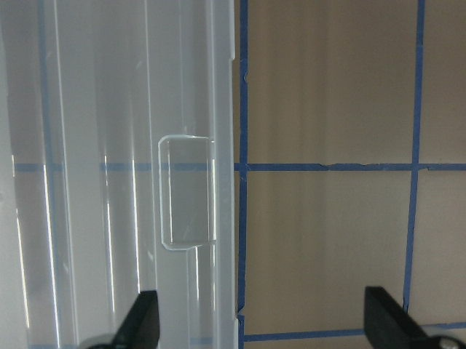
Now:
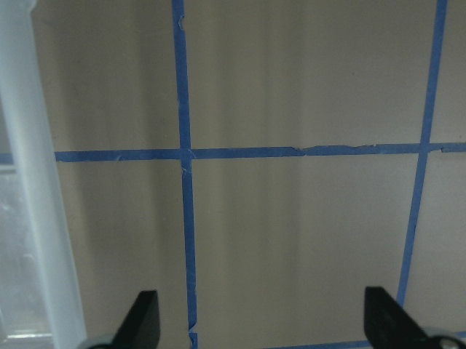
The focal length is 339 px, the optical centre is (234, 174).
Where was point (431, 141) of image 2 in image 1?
[419, 162]
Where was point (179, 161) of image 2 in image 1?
[238, 172]
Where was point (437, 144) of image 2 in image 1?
[424, 164]
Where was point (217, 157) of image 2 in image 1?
[265, 170]
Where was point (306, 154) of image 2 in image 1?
[329, 169]
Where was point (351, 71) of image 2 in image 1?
[359, 111]
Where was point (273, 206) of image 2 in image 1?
[305, 209]
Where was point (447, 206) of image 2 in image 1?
[436, 212]
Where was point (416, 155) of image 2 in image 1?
[410, 172]
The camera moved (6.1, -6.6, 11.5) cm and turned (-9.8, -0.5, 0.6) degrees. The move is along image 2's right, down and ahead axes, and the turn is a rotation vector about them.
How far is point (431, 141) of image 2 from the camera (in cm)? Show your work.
In image 1: (419, 162)
Lens distortion: small
Without the rotation = (419, 162) rotated by (9.8, 0.5, -0.6) degrees = (426, 101)
Shift in y = 101 - 141 = -40 px
Pixels from centre = 101 - 174 = -73 px
Depth = (focal length * move down - pixels from centre * move ahead) / shift = (339 * (-6.6) - (-73) * 11.5) / (-40) = (-2237.4 - (-839.5)) / (-40) = -1397.9 / (-40) = 34.9 cm
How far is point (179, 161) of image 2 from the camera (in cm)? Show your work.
In image 1: (238, 172)
Lens distortion: small
Without the rotation = (238, 172) rotated by (9.8, 0.5, -0.6) degrees = (241, 113)
Shift in x = 241 - 179 = 62 px
Pixels from centre = 241 - 234 = 7 px
Depth = (focal length * move right - pixels from centre * move ahead) / shift = (339 * 6.1 - 7 * 11.5) / 62 = (2067.9 - 80.5) / 62 = 1987.4 / 62 = 32.1 cm
